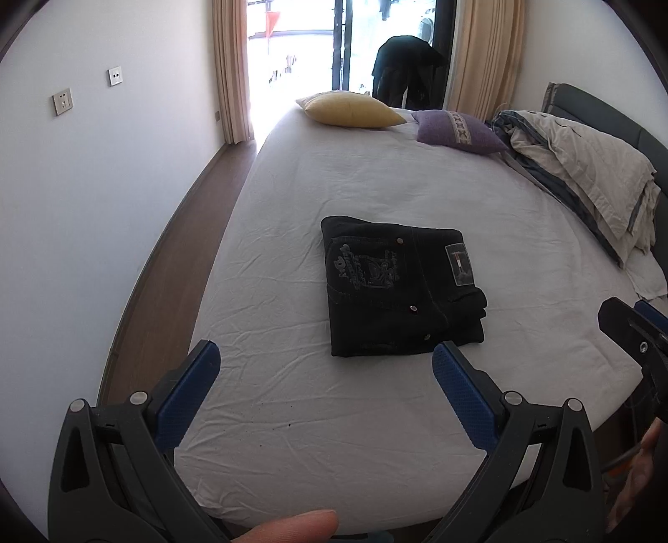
Q1. Which is further off, the spot at pixel (474, 130) or the spot at pixel (218, 283)?
A1. the spot at pixel (474, 130)

Q2. Can you tell if the spot at pixel (288, 397) is closer to the camera than the spot at pixel (458, 335)?
A2. yes

Q3. What is the depth value of the spot at pixel (310, 89)?
A3. 105.8 inches

Q4. Find the depth of the spot at pixel (348, 428).
A4. 10.6 inches

Q5. At what distance from the camera does the spot at pixel (379, 73) appear?
A5. 64.5 inches

Q6. What is the direct line distance between the spot at pixel (310, 89) and the spot at pixel (458, 335)?
A6. 131.2 inches

